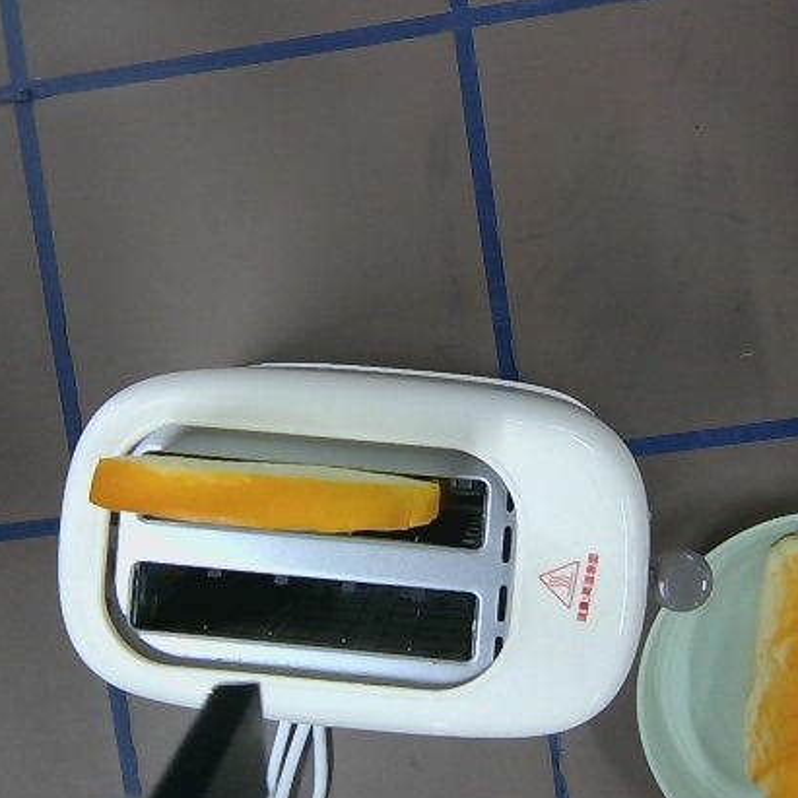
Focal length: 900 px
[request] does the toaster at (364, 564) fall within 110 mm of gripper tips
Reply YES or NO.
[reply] NO
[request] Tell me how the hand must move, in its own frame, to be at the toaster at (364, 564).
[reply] 50 mm left, 33 mm down and 172 mm forward
